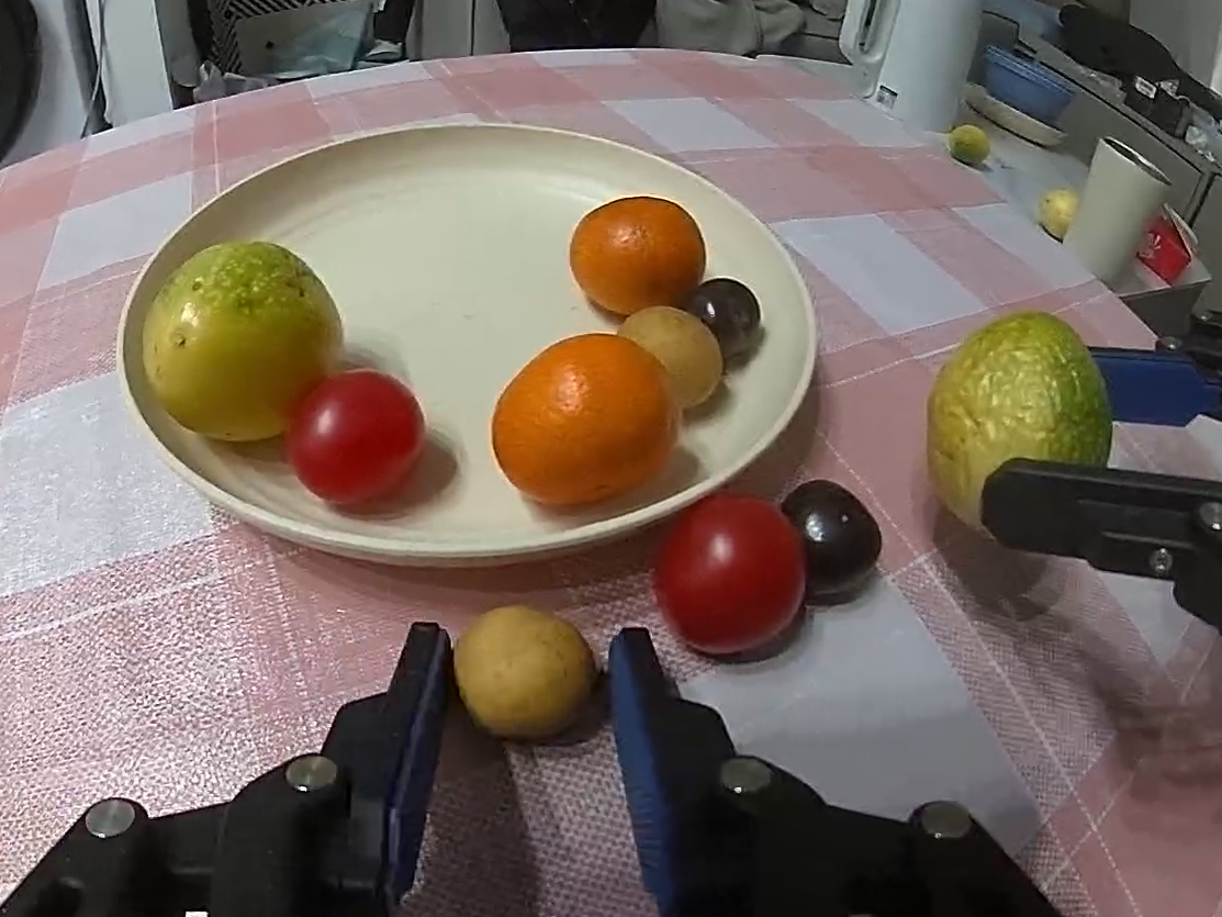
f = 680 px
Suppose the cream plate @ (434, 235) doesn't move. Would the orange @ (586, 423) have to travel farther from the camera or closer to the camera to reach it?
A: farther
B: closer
A
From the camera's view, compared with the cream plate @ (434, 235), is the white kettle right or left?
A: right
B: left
A
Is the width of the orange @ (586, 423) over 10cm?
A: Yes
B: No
B
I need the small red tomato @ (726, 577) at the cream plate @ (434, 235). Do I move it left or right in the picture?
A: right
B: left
B
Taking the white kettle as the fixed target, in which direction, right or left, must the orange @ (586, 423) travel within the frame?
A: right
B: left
A
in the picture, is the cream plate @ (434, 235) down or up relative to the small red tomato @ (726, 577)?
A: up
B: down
A
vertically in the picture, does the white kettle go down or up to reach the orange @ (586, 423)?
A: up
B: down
B
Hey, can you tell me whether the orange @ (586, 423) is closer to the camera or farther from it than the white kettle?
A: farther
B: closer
B
